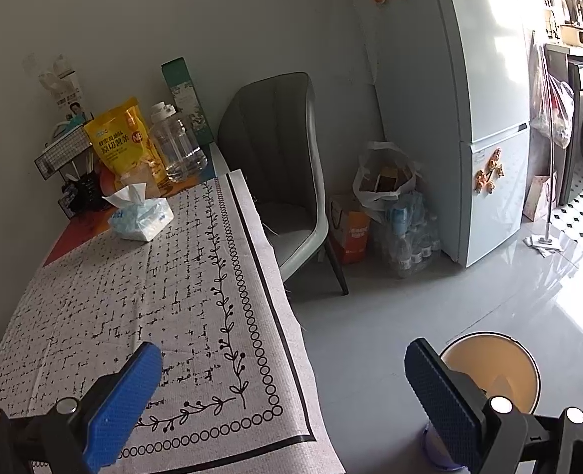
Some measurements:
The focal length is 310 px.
distance camera point 184,148
Answer: approx. 779 mm
distance camera point 185,123
Answer: approx. 758 mm
distance camera point 231,113
Answer: approx. 1098 mm
distance camera point 55,130
Answer: approx. 854 mm
distance camera point 466,96
Answer: approx. 771 mm
distance camera point 455,236
Answer: approx. 1144 mm
Estimate the distance from the camera to point 95,163.
Answer: approx. 909 mm
